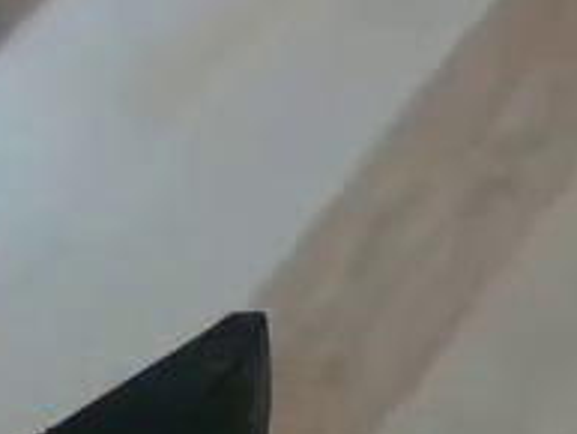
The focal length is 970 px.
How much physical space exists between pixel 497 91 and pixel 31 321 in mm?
133

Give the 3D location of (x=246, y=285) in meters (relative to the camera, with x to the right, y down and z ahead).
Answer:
(-0.010, 0.017, 0.246)

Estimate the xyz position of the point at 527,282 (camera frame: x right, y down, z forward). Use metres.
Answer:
(0.064, 0.017, 0.252)

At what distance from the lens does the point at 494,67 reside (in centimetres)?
25.9

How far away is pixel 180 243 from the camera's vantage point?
24.6cm

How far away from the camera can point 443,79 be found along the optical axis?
0.845 feet

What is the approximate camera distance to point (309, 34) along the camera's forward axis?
0.256m

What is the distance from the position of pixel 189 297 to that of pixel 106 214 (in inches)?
1.15

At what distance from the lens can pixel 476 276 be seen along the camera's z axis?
0.251 metres

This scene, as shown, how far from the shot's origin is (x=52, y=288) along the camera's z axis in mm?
242

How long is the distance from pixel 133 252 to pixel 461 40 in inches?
4.07

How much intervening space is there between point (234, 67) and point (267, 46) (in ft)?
0.034

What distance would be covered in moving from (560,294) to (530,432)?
0.037m

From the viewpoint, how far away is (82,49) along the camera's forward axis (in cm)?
25.1

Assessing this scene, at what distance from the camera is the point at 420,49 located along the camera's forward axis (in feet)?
0.848

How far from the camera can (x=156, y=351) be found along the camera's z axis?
242mm

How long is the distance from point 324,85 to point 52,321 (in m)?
0.090

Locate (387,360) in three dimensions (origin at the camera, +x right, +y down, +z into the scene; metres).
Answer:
(0.026, 0.036, 0.246)
